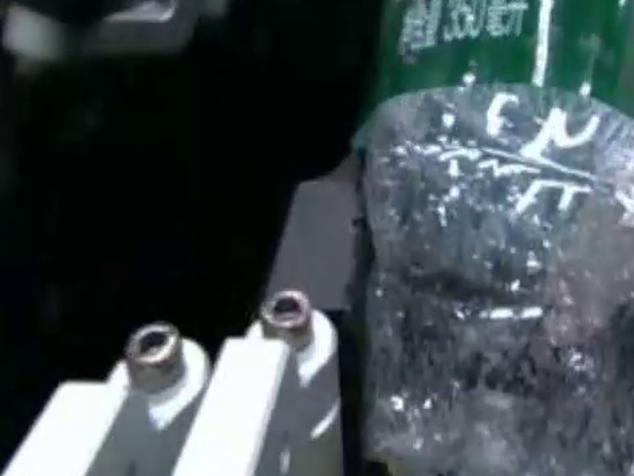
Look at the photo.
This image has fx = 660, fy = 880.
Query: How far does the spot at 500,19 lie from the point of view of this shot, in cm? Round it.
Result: That's 9 cm.
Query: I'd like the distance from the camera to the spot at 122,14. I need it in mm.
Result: Its depth is about 137 mm.
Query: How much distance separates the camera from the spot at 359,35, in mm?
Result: 194 mm or so.
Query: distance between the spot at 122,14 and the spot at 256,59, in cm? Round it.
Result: About 6 cm, straight-line.
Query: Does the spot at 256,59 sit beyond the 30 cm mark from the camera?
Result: No.
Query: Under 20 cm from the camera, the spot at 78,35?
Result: Yes.
